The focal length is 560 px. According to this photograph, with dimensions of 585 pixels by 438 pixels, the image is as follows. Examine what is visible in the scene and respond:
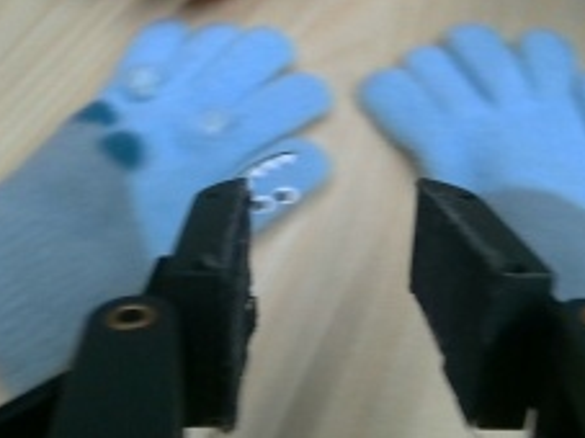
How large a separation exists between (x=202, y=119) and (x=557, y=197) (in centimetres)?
10.4

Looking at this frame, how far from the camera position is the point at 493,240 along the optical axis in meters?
0.080

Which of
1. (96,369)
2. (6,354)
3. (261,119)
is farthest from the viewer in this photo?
(261,119)

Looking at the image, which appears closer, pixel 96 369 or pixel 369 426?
pixel 96 369

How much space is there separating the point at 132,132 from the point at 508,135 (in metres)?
0.110

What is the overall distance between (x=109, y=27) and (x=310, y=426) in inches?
6.21

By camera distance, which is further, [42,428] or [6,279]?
[6,279]

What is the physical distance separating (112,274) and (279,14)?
12.0cm

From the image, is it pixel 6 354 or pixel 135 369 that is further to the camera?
pixel 6 354

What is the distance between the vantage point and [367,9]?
0.686 feet

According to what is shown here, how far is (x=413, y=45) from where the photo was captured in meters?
0.200

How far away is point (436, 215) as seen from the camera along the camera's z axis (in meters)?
0.092

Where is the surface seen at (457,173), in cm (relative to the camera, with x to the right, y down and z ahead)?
(4.7, -1.3, 15.9)

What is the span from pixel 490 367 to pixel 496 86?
121 mm

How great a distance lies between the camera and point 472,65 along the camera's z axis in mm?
180

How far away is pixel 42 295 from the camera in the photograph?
138mm

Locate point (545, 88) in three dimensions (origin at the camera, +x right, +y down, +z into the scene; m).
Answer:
(0.079, -0.041, 0.174)

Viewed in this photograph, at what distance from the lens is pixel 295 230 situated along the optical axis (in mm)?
162

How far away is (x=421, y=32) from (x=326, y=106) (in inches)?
2.10

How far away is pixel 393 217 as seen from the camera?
16.4 centimetres

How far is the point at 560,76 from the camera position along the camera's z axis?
0.582ft

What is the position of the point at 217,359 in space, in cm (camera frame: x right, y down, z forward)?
(-1.0, 1.9, 7.6)

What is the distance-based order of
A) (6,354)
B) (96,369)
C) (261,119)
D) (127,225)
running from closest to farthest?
(96,369) → (6,354) → (127,225) → (261,119)
